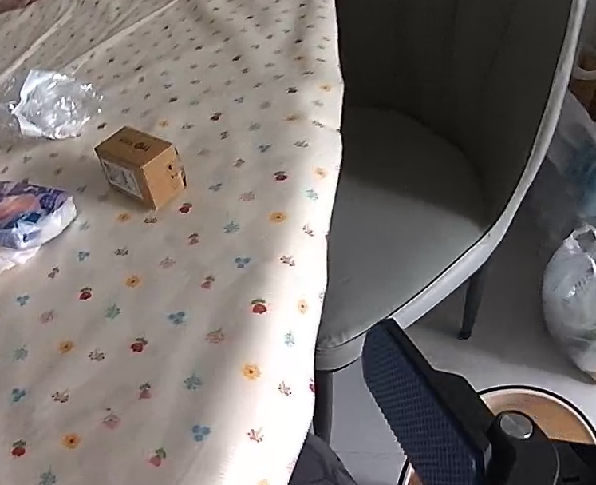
What's the distance from my viewpoint to the tabletop at (136,356)? (in m)
0.207
i need the depth for the spot at (84,349)
(in m)
0.211
what is distance between the spot at (347,409) and the tabletop at (136,356)
(in m)
0.790
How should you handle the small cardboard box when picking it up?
Grip it gently on two opposite sides so the cardboard doesn't get crushed.
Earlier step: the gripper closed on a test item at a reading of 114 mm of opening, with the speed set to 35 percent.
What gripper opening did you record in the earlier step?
You recorded a gripper opening of 114 mm.
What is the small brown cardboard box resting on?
The flower-patterned tablecloth
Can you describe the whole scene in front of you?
You are looking down at a table covered with a cream cloth printed with small colourful flowers, holding a small brown cardboard box, some crumpled clear plastic and a purple-and-white package. A grey upholstered chair stands beside the table. Beyond the chair, a whitish plastic bag rests on the pale floor, and a dark gripper finger shows at the lower right.
From the camera, how far is the spot at (347,409)? (in m)
0.927
